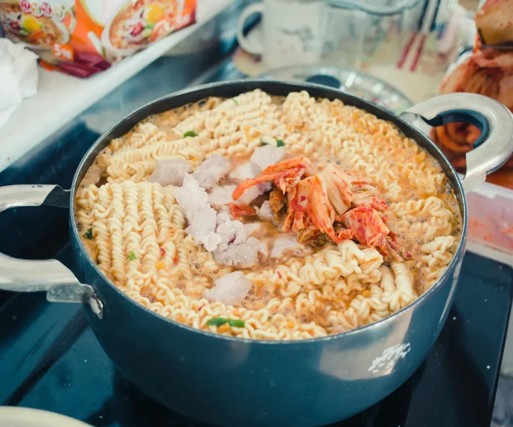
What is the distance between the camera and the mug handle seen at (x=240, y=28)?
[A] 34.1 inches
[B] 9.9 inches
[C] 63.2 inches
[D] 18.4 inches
A
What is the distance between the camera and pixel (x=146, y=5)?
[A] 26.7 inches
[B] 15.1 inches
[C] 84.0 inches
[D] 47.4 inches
A
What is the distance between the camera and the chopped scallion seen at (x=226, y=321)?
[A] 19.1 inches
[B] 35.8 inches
A
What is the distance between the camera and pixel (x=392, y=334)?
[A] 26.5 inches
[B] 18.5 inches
B
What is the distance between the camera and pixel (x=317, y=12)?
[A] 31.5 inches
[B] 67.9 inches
A
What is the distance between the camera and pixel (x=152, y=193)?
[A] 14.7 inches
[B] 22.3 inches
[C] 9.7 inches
B
